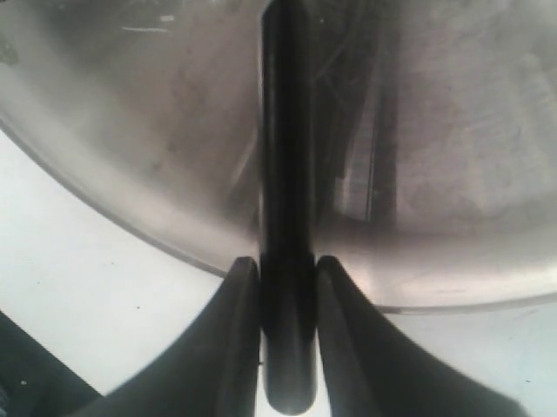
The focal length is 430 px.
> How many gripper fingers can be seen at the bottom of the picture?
Two gripper fingers can be seen.
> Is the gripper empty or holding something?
Holding something
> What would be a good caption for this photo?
A gripper holds a long black object in front of a shiny, rounded metallic surface.
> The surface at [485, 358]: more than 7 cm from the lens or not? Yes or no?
Yes
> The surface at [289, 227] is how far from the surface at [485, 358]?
9.4 cm
